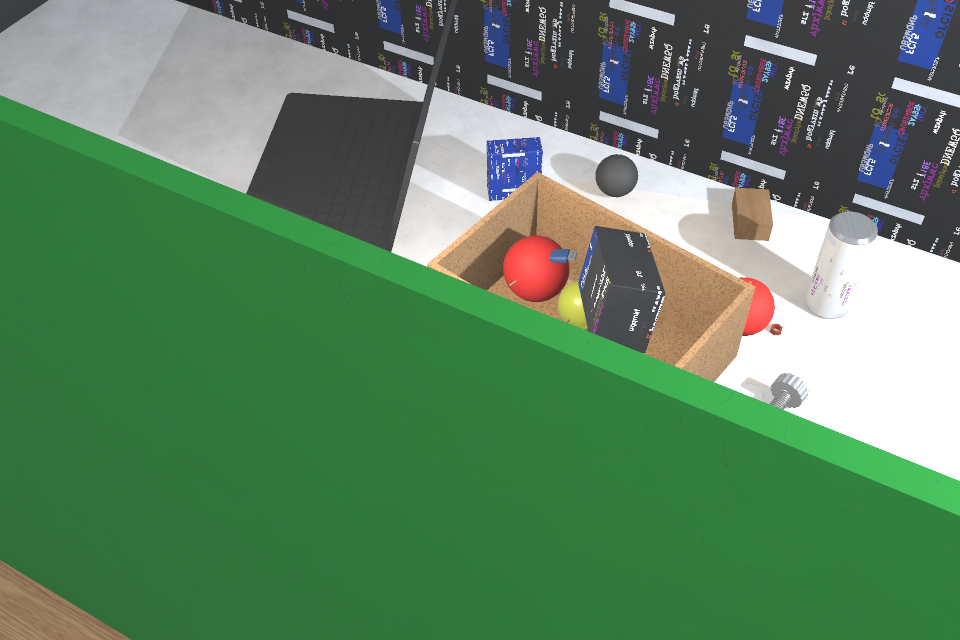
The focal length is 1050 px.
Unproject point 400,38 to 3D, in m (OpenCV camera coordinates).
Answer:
(-0.148, -0.523, 1.943)

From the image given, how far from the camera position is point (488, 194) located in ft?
4.638

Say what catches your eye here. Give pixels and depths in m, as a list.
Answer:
- plug (562, 255): 1.214 m
- bolt (788, 391): 1.160 m

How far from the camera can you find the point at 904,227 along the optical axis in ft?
5.480

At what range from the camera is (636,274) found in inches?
43.28

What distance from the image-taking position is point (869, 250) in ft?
3.868

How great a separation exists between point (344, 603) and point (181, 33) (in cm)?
104.0

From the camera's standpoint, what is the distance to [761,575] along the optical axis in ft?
2.048

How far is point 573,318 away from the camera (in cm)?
121.8

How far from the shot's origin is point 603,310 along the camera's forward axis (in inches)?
42.84

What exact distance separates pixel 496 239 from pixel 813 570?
2.363ft

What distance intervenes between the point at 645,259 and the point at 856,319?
0.312m

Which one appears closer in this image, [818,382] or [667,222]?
[818,382]

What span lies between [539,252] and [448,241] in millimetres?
174

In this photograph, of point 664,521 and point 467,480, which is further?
point 467,480

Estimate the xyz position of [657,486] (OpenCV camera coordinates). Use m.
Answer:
(0.104, 0.098, 0.615)

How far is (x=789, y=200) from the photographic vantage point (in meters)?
1.748
